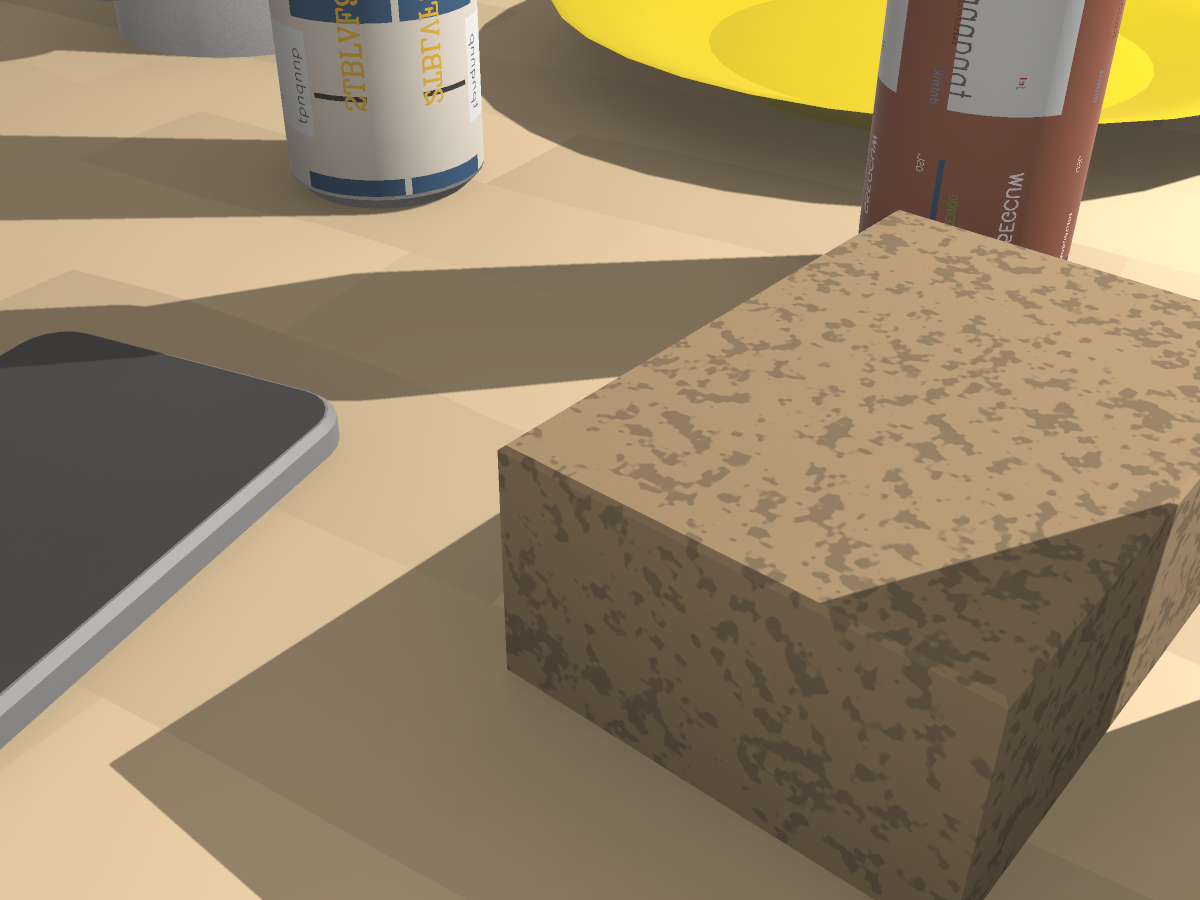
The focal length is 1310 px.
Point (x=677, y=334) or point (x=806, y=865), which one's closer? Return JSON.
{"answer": "point (x=806, y=865)"}

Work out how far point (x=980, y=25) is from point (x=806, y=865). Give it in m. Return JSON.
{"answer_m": 0.17}

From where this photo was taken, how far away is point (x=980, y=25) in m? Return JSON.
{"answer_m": 0.25}

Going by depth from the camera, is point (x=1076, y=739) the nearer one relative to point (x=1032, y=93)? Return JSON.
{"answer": true}

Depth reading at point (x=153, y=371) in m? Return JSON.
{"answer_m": 0.26}

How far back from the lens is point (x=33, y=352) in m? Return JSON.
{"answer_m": 0.27}

